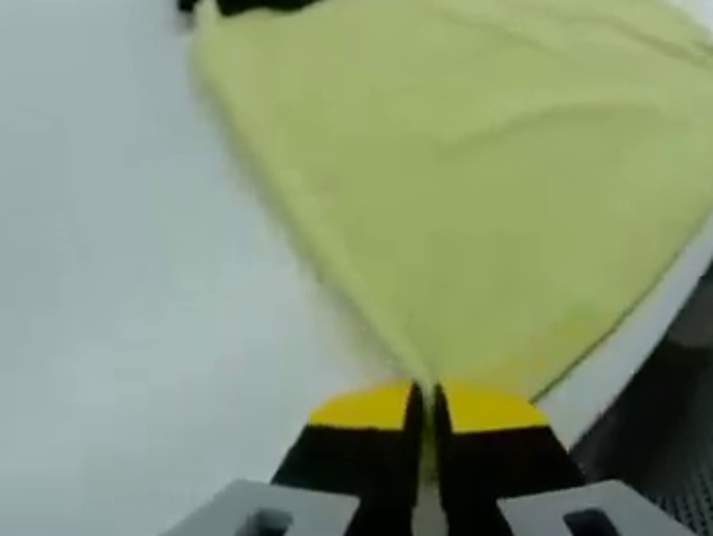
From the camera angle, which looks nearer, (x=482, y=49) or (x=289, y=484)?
(x=289, y=484)

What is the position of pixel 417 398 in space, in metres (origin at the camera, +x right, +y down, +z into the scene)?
(0.016, 0.037, 0.116)

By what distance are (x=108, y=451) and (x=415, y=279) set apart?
118 mm

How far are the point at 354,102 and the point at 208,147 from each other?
63 mm

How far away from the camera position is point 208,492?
111 millimetres

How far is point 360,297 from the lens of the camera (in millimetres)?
136

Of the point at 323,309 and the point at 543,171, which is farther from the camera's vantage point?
the point at 543,171

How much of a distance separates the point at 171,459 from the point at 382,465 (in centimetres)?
7.3

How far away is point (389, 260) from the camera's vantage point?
141 mm

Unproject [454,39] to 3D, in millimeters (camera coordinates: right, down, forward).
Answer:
(47, -115, 192)

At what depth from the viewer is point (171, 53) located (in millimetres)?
188

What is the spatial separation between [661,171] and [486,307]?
0.114 meters

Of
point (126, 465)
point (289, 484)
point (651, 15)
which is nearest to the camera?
point (289, 484)

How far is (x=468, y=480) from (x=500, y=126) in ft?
0.464

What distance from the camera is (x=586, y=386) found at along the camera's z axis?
12.3 centimetres

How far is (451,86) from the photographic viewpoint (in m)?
0.176

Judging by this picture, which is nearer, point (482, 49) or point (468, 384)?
point (468, 384)

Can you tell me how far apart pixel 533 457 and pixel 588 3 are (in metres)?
0.288

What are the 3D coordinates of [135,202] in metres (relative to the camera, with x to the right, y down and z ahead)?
(-0.087, -0.022, 0.152)

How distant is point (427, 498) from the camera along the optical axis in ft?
0.371

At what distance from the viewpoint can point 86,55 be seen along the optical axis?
189 mm

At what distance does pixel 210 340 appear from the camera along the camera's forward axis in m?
0.131

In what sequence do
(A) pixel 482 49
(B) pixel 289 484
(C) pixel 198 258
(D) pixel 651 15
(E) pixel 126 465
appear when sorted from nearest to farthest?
(B) pixel 289 484, (E) pixel 126 465, (C) pixel 198 258, (A) pixel 482 49, (D) pixel 651 15
